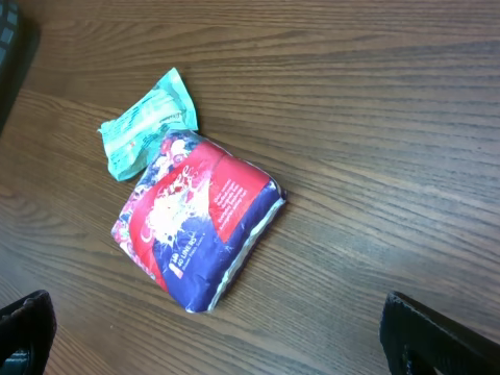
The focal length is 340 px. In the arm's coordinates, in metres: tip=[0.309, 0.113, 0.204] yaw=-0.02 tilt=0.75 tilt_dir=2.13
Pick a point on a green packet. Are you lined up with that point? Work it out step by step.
Green packet: pixel (164, 110)
Where the gripper would land if lowered straight down: (334, 269)
Error right in the picture ≈ -0.160 m
Error up in the picture ≈ 0.160 m
Picture right, in the arm's axes = (cos(yaw), sin(yaw)) = (cos(-0.02), sin(-0.02)) = (1.000, -0.020)
Picture up, in the arm's axes = (-sin(yaw), cos(yaw)) = (0.020, 1.000)
Move = error right * picture right + error up * picture up = -0.160 * (1.000, -0.020) + 0.160 * (0.020, 1.000) = (-0.157, 0.163) m
Target = tip + move = (0.309, 0.113) + (-0.157, 0.163) = (0.152, 0.276) m
Distance to move = sqrt((-0.157)^2 + 0.163^2) = 0.226 m
Lined up (within 0.02 m)? 0.226 >= 0.02, so no
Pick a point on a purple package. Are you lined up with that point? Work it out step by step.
Purple package: pixel (205, 202)
Where the gripper would land if lowered straight down: (334, 269)
Error right in the picture ≈ -0.092 m
Error up in the picture ≈ 0.055 m
Picture right, in the arm's axes = (cos(yaw), sin(yaw)) = (cos(-0.02), sin(-0.02)) = (1.000, -0.020)
Picture up, in the arm's axes = (-sin(yaw), cos(yaw)) = (0.020, 1.000)
Move = error right * picture right + error up * picture up = -0.092 * (1.000, -0.020) + 0.055 * (0.020, 1.000) = (-0.091, 0.057) m
Target = tip + move = (0.309, 0.113) + (-0.091, 0.057) = (0.218, 0.170) m
Distance to move = sqrt((-0.091)^2 + 0.057^2) = 0.107 m
Lined up (within 0.02 m)? 0.107 >= 0.02, so no
